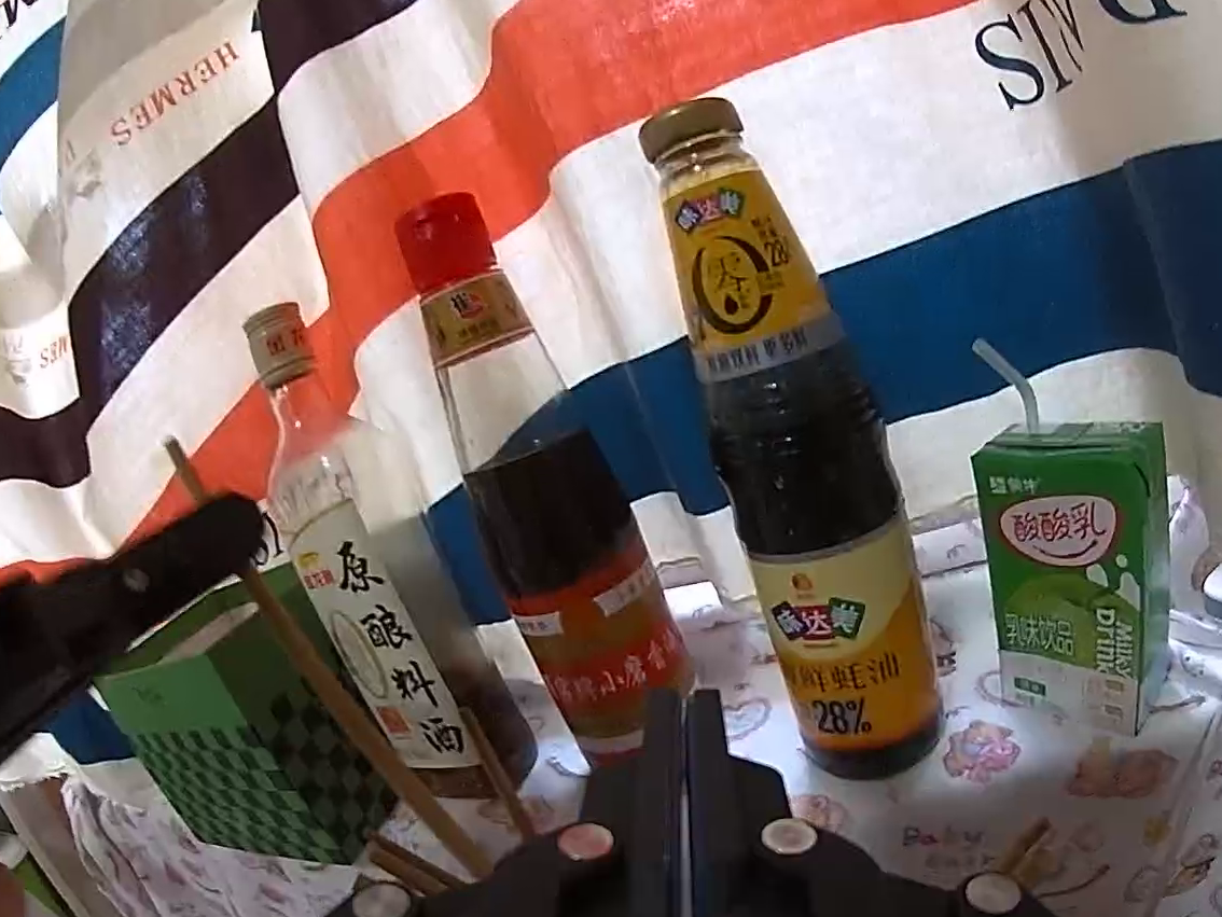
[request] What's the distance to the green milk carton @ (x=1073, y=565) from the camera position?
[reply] about 195 millimetres
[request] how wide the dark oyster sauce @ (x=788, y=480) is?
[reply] about 56 millimetres
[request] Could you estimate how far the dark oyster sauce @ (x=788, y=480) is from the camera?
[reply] about 198 millimetres
